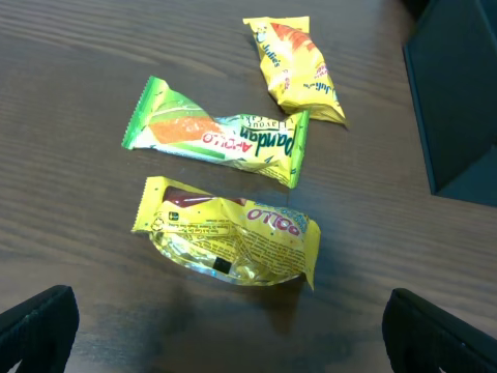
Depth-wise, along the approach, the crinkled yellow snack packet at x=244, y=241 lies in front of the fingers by 8.2 centimetres.
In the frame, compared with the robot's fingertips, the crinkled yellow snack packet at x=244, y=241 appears higher.
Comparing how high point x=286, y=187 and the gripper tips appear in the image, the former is higher.
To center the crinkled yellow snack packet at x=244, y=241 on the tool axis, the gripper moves 1.0 centimetres right and 3.6 centimetres down.
